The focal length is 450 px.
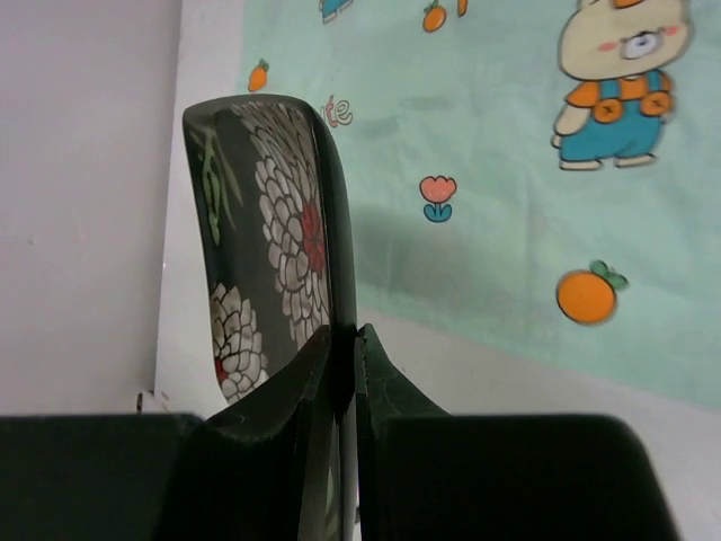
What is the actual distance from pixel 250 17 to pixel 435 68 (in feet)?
1.009

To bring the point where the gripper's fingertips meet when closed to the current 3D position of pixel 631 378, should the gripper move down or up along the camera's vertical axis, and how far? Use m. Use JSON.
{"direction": "down", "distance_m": 0.042}

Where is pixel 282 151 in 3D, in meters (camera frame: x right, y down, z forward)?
(-0.034, -0.052, 0.190)

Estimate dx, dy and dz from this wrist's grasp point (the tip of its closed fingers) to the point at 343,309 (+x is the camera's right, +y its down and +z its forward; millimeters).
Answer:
(-1, -8, -9)

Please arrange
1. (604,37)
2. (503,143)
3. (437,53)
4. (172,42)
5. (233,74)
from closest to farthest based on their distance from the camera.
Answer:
(604,37), (503,143), (437,53), (233,74), (172,42)

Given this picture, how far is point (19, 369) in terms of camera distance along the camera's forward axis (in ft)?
2.160

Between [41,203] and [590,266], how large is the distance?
2.291ft

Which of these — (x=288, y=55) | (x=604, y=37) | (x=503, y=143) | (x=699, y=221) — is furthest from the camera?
(x=288, y=55)

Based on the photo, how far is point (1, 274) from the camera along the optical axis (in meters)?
0.614

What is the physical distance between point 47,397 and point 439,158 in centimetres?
71.7

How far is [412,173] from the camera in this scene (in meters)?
0.365

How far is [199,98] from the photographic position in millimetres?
635

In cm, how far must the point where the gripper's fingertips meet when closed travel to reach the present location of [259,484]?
10.4

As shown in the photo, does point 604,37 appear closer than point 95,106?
Yes

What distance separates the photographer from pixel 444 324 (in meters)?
0.349

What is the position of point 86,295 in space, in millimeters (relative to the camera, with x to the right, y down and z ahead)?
(-435, 35, 695)

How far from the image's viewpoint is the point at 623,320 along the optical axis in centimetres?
25.9

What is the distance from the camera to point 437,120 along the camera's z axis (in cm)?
34.6

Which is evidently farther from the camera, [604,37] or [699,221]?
[604,37]

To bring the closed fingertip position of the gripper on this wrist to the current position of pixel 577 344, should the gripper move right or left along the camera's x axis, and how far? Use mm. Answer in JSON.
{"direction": "right", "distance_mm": 140}

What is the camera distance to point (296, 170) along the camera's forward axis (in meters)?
0.183

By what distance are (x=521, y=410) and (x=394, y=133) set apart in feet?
0.786

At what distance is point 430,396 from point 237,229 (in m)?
0.208

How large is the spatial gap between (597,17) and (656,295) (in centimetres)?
16.8

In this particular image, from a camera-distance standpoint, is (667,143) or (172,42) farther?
(172,42)

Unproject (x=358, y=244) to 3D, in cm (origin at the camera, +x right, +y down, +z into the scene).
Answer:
(-0.4, -2.8, 41.3)

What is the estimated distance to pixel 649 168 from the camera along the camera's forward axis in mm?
247
